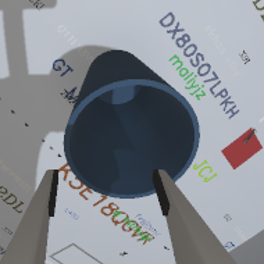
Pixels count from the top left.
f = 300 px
Please report the distance between the lens and the cup near (128, 128). No need to be exact. Spell it out.
twenty-three centimetres
How far away does the surface at (106, 166) sit from the point where this was shot? No need to be exact. Spell it out.
nineteen centimetres
What distance separates the surface at (206, 127) from the camera? No need to be exact. Spell it out.
twenty-nine centimetres
